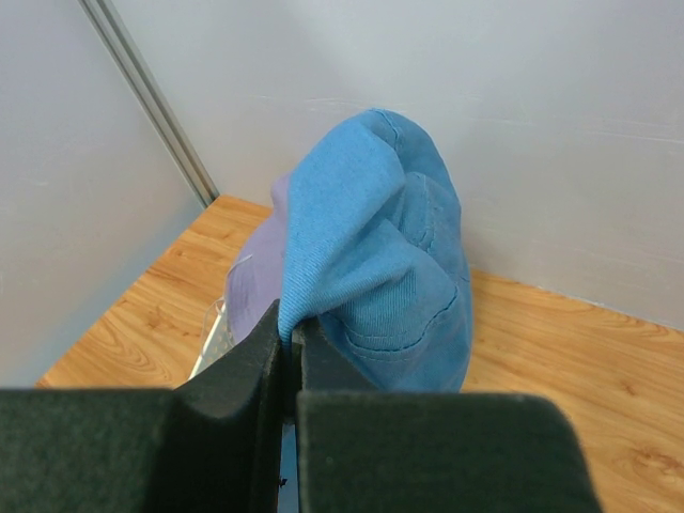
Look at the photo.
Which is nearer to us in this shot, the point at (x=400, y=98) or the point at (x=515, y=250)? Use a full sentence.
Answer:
Comparing how far the point at (x=400, y=98) and the point at (x=515, y=250) are from the camera, the nearer is the point at (x=400, y=98).
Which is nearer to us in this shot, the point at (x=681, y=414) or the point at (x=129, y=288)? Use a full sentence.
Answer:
Comparing how far the point at (x=681, y=414) and the point at (x=129, y=288) are from the camera, the nearer is the point at (x=681, y=414).
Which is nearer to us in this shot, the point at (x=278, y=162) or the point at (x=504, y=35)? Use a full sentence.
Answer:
Comparing how far the point at (x=278, y=162) and the point at (x=504, y=35) are from the camera, the nearer is the point at (x=504, y=35).
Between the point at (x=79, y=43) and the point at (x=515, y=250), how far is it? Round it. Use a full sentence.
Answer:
Measured point to point, the point at (x=515, y=250) and the point at (x=79, y=43) are 66 cm apart.
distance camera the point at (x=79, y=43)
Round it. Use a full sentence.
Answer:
The estimated depth of the point at (x=79, y=43) from the camera is 63 cm.
